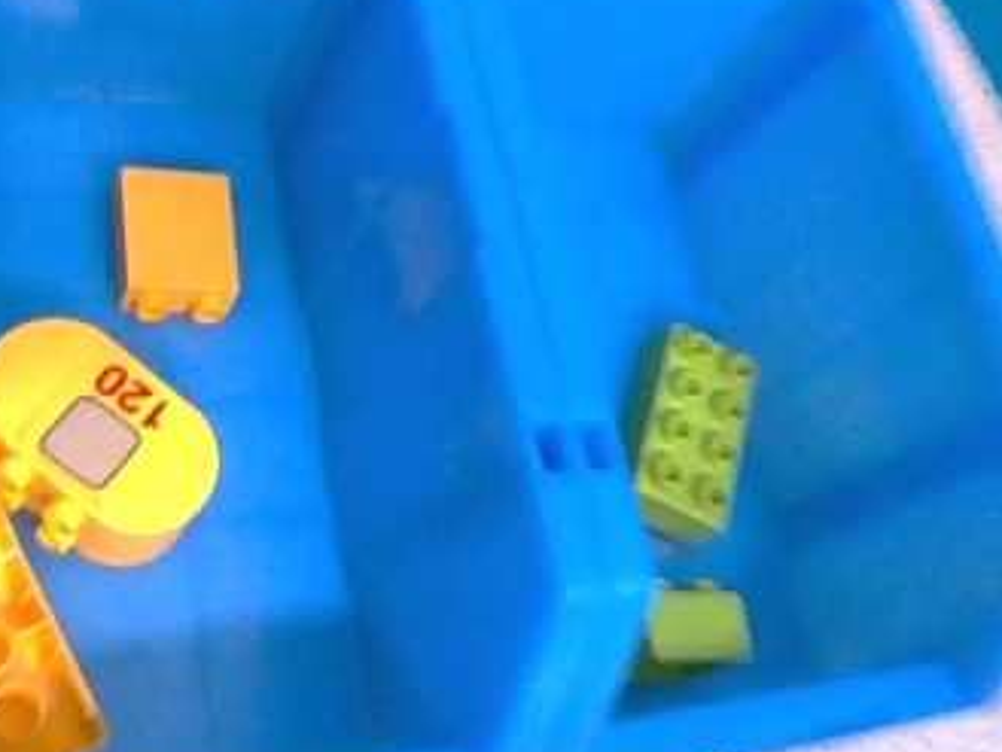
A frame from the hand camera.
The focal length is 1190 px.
Would the orange block near (172, 214) make it through a 0.5 inches-wide passage?
=> No.
Measure longest side of the lime green lego near (702, 397).
=> 2.6 inches.
